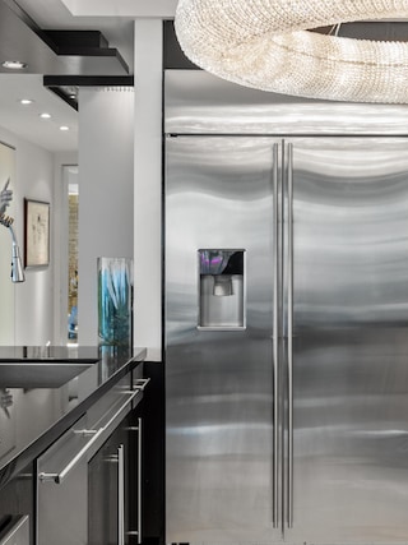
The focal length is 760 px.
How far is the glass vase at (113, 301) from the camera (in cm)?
336.7
